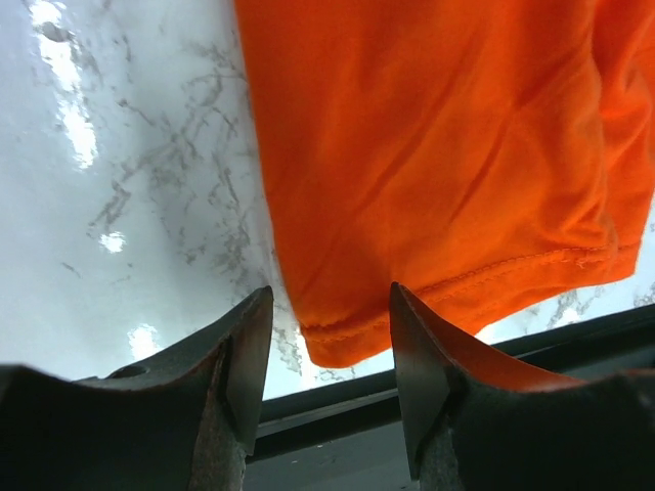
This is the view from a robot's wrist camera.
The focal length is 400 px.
The cloth seen at (455, 148) sideways from the fingers: how far?
0.043 meters to the right
if the hand moves 0.06 meters straight ahead, does it still fall short of the cloth seen at (455, 148)
Answer yes or no.
no
